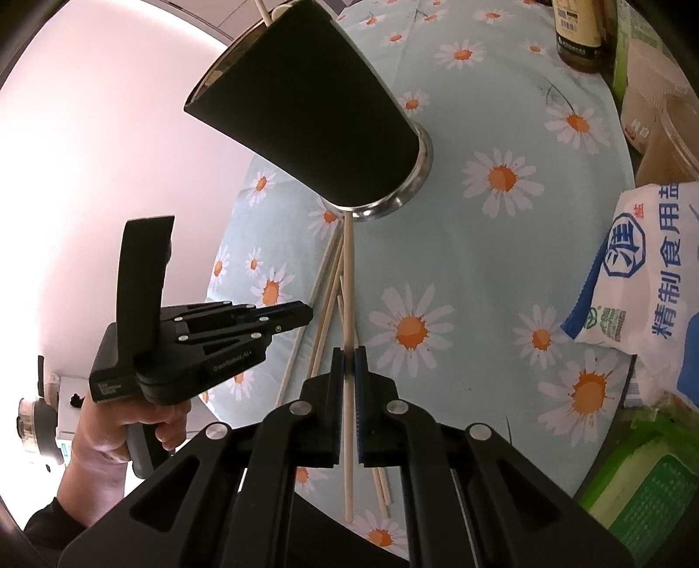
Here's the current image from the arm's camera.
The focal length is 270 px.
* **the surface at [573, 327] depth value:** 11.9 cm
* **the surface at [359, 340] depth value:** 20.4 cm
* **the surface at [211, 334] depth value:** 15.9 cm
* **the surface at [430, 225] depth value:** 18.8 cm
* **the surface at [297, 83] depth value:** 10.4 cm
